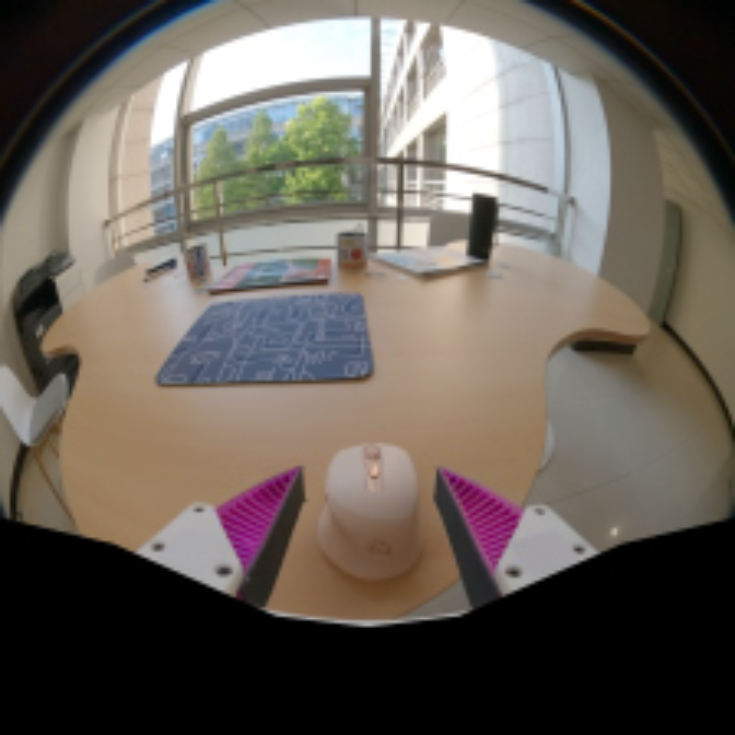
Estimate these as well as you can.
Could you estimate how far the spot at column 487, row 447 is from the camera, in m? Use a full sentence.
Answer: The image puts the spot at column 487, row 447 at a depth of 0.25 m.
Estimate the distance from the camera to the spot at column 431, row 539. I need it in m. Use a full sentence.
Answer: The spot at column 431, row 539 appears at a camera distance of 0.18 m.
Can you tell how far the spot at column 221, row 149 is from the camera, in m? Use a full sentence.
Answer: The camera's distance to the spot at column 221, row 149 comes out to 1.47 m.
